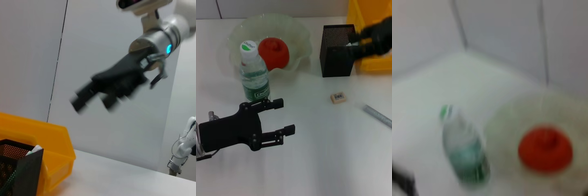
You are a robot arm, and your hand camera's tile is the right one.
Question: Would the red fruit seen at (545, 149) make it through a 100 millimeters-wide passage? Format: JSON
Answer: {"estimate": true}

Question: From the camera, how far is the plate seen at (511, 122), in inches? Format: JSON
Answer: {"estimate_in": 19.3}

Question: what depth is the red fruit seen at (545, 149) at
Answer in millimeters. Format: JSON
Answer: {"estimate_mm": 387}

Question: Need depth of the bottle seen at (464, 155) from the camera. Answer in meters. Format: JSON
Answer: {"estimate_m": 0.354}

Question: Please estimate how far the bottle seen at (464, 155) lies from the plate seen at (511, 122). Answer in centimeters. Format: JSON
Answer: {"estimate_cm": 17.0}

